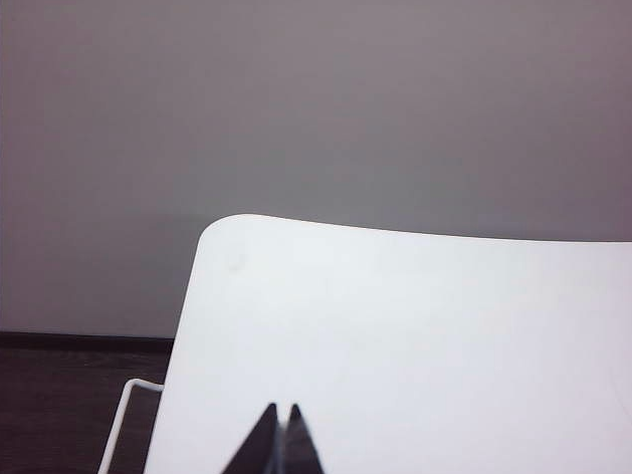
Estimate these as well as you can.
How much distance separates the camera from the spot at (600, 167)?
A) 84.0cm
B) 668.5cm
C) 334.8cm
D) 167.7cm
A)
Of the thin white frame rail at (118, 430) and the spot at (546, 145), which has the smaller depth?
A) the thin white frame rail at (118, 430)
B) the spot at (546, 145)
A)
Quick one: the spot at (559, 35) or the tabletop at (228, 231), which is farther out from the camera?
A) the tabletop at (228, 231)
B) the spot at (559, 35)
B)
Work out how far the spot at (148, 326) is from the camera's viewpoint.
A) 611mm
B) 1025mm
B)
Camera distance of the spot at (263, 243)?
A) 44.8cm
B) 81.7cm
A)
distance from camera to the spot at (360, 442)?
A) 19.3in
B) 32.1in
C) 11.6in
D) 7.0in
C)
